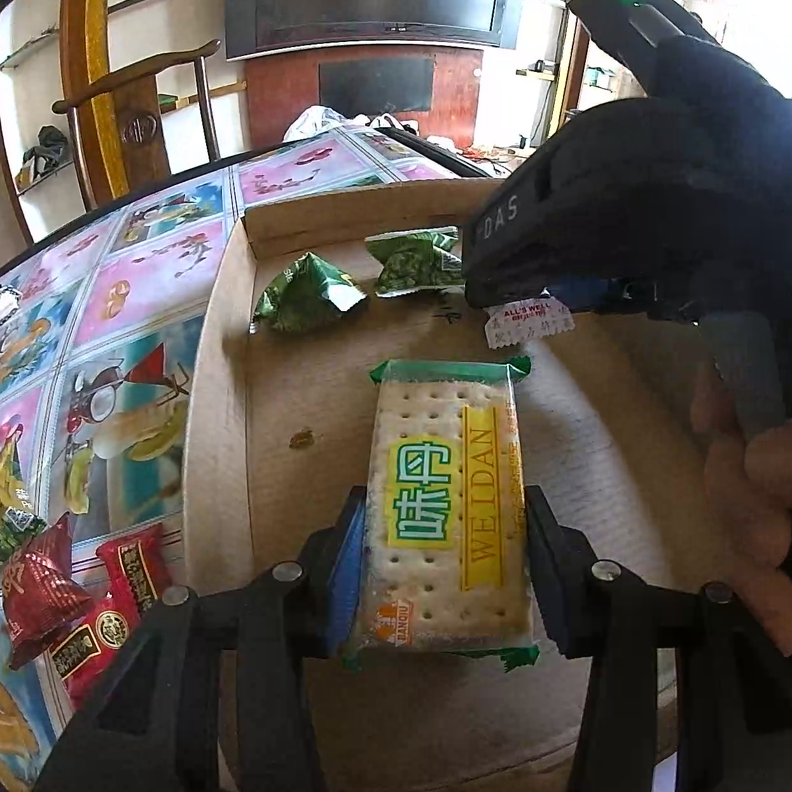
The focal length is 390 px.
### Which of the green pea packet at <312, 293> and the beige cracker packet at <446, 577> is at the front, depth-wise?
beige cracker packet

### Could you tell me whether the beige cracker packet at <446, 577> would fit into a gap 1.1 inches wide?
No.

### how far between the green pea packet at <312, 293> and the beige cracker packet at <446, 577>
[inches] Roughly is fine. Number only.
5

